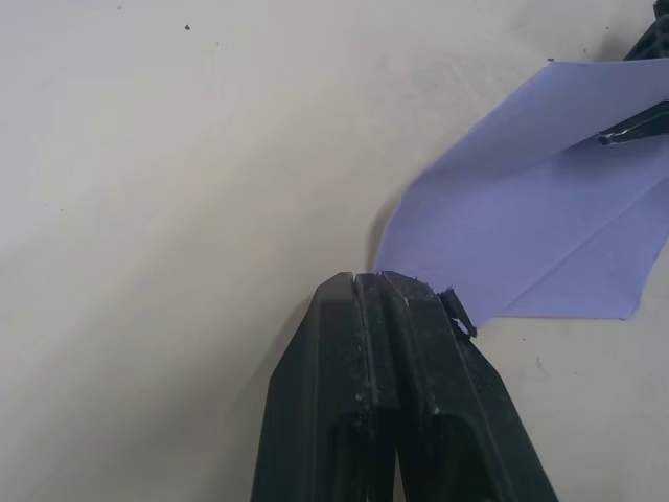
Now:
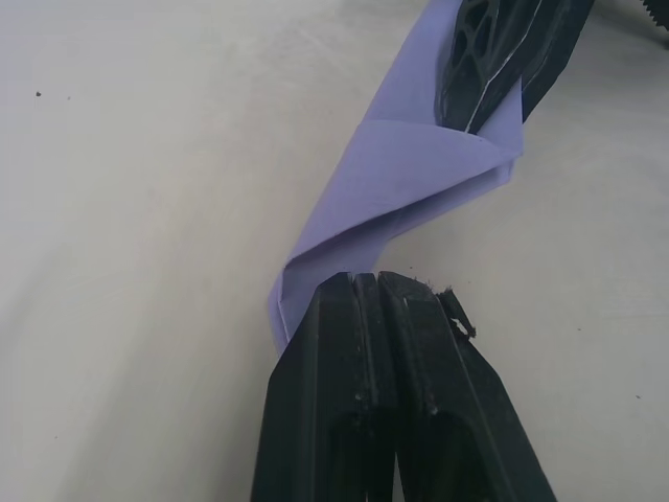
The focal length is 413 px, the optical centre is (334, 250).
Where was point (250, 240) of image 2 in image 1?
[333, 213]
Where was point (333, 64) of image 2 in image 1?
[452, 79]
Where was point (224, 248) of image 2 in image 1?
[304, 211]
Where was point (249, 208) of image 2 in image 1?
[338, 183]
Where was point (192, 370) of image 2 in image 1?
[241, 319]
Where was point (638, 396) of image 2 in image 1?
out of view
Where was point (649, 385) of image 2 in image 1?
out of view
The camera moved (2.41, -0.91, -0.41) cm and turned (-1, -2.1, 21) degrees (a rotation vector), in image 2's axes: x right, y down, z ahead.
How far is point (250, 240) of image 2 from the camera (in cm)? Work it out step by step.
Match in image 1: (333, 213)
Lens distortion: small
Corrected for the turn = (333, 213) rotated by (1, 2.1, -21) degrees = (333, 206)
Shift in x = 333 − 250 = 83 px
Pixels from centre = 333 − 334 = -1 px
Depth = (focal length × move right − pixels from centre × move ahead) / shift = (413 × 2.41 − (-1) × (-0.41)) / 83 = (995.33 − 0.41) / 83 = 994.92 / 83 = 12.0 cm
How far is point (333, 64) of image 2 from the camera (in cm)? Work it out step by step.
Match in image 1: (452, 79)
Lens distortion: small
Corrected for the turn = (452, 79) rotated by (1, 2.1, -21) degrees = (397, 35)
Shift in x = 397 − 333 = 64 px
Pixels from centre = 397 − 334 = 63 px
Depth = (focal length × move right − pixels from centre × move ahead) / shift = (413 × 2.41 − 63 × (-0.41)) / 64 = (995.33 − (-25.83)) / 64 = 1021.16 / 64 = 16.0 cm
